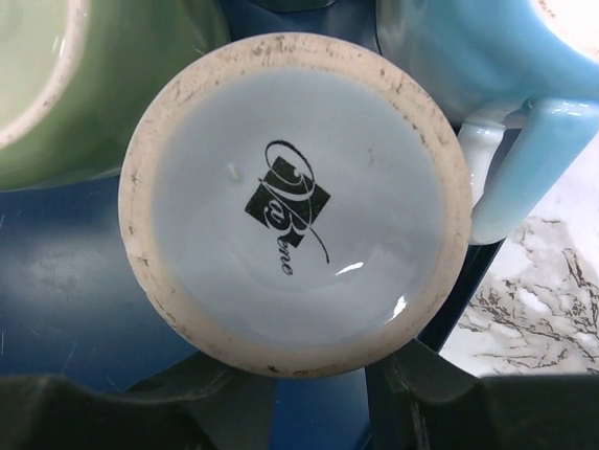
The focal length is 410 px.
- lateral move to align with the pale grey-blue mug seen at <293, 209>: 0.3 cm left
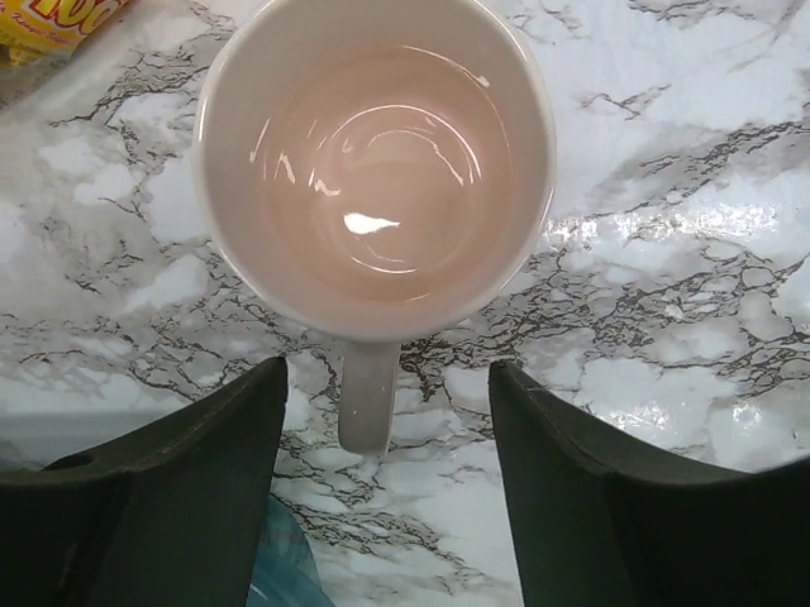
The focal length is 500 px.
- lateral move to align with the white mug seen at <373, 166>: 0.7 cm left
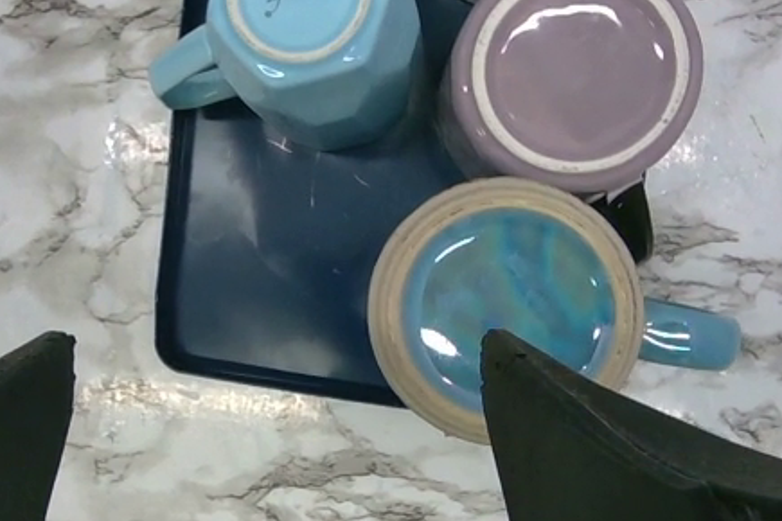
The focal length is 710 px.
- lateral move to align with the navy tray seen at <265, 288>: 1.1 cm left
